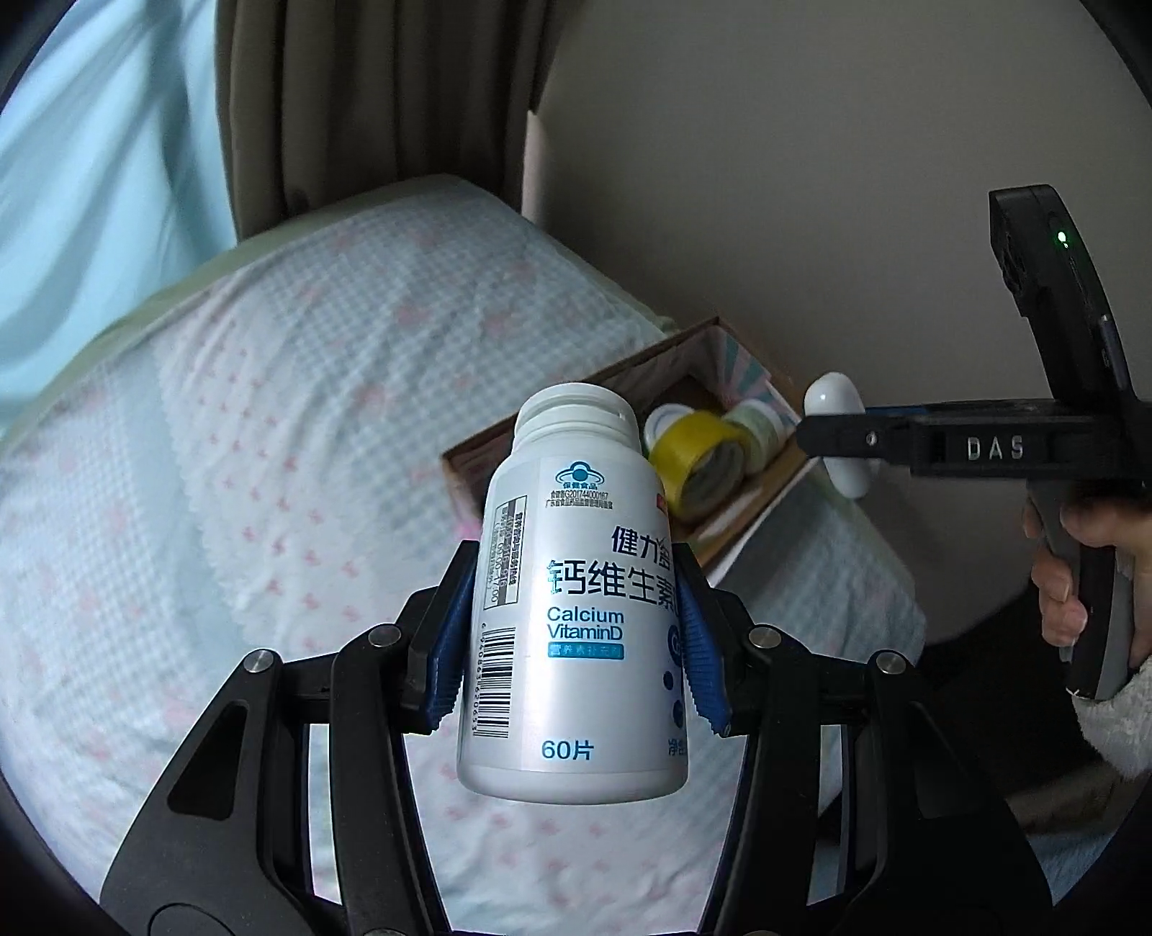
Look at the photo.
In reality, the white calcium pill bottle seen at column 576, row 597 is 4cm wide.
